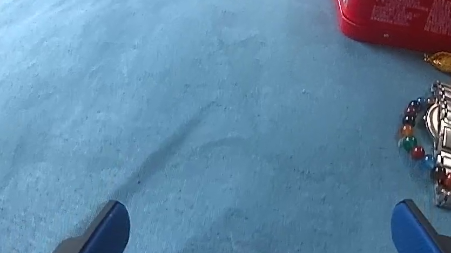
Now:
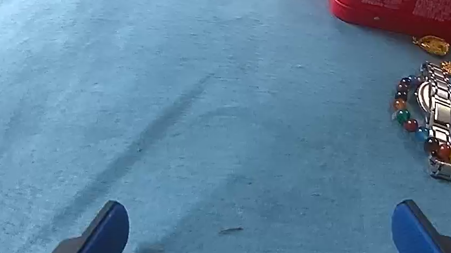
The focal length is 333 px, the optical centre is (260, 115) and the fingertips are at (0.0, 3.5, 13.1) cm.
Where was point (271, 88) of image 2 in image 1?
[274, 116]
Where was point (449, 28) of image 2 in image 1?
out of view
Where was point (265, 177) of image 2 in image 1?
[263, 211]
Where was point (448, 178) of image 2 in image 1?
out of view
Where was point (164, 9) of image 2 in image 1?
[169, 32]
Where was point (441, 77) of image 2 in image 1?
out of view
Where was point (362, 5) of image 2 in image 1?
[371, 23]
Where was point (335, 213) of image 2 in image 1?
[333, 247]
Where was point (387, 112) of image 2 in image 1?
[393, 138]
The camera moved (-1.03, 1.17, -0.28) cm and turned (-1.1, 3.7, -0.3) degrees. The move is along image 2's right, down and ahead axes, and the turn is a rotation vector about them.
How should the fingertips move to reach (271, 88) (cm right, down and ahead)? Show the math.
Same point in image 1: (274, 116)
Lens distortion: small
With the camera's turn undone = (274, 116) rotated by (1.1, -3.7, 0.3) degrees = (252, 110)
Shift in y = 110 - 88 = 22 px
Pixels from centre = 110 - 115 = -5 px
Depth = (focal length × move down - pixels from centre × move ahead) / shift = (333 × 1.17 - (-5) × (-0.28)) / 22 = (389.61 - 1.4) / 22 = 388.21 / 22 = 17.6 cm
Right of the camera = (x - centre x) × depth / focal length = (271 - 260) × 17.6 / 333 = 0.6 cm
Down from the camera = (y - centre y) × depth / focal length = (88 - 115) × 17.6 / 333 = -1.4 cm
Offset = (right, down, depth) - fingertips = (0.6, -1.4, 17.6) - (0.0, 3.5, 13.1) = (0.6, -4.9, 4.5) cm
Between the fingers? no
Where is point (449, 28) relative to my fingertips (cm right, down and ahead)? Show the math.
Same point in image 1: out of view, so can't triangulate
Estimated depth ≈ 23.5 cm
Right of the camera ≈ 15.4 cm
Down from the camera ≈ -7.2 cm
Offset = (right, down, depth) - fingertips = (15.4, -7.2, 23.5) - (0.0, 3.5, 13.1) = (15.4, -10.7, 10.4) cm
Between the fingers? no
